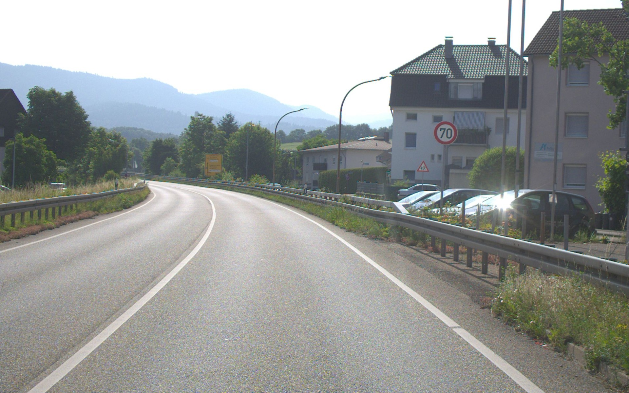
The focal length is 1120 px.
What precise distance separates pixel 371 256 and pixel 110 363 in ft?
42.8

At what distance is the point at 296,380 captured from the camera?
8.52 meters

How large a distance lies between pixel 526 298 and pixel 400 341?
5.42 ft

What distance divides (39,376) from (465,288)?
840cm

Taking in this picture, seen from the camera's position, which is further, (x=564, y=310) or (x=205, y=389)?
(x=564, y=310)

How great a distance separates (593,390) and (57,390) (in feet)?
12.6

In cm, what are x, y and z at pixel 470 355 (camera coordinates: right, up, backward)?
(138, -141, -978)

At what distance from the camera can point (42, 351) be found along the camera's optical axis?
9771 mm

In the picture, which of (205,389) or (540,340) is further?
(540,340)

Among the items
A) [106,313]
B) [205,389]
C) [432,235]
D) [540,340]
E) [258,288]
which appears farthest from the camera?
[432,235]

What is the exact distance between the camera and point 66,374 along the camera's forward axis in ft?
28.3

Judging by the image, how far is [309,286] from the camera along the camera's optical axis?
1594cm

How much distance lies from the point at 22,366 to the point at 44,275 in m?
8.40

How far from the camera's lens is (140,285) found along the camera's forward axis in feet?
51.1

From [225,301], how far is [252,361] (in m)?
4.52

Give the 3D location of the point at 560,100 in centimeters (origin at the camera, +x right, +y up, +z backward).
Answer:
(1285, 471, -5808)

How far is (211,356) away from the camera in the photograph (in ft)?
31.4

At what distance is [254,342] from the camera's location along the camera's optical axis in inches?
411

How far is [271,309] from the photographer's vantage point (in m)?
13.1

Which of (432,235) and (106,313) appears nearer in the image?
(106,313)

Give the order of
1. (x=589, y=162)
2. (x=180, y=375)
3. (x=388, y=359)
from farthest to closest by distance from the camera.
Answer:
(x=589, y=162)
(x=388, y=359)
(x=180, y=375)

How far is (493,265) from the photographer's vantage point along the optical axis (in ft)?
61.2

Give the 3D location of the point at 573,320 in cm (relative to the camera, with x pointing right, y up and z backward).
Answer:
(238, -116, -1022)
